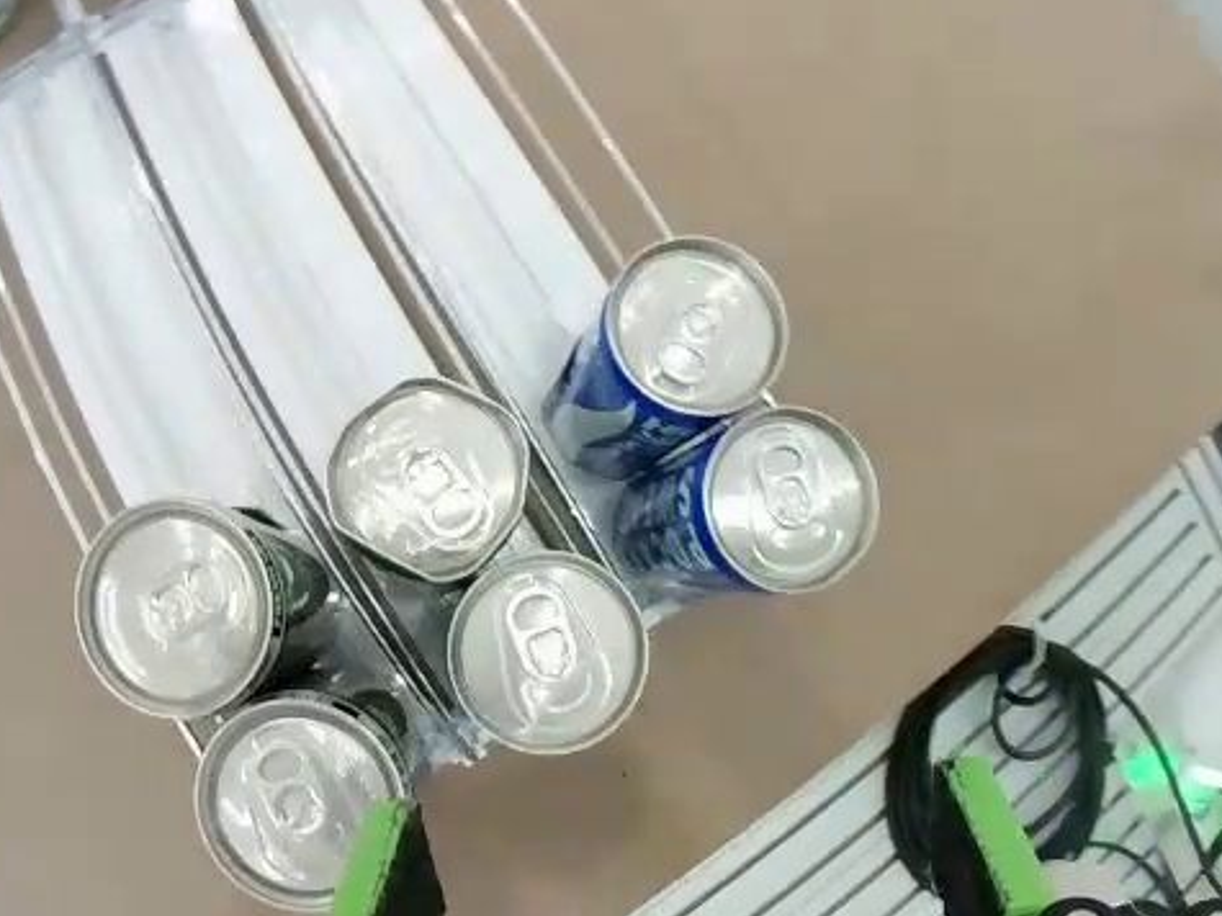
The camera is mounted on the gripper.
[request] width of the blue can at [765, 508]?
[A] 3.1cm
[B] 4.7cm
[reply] B
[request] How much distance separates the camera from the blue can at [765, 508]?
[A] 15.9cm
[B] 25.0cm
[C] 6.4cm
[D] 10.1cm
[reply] B
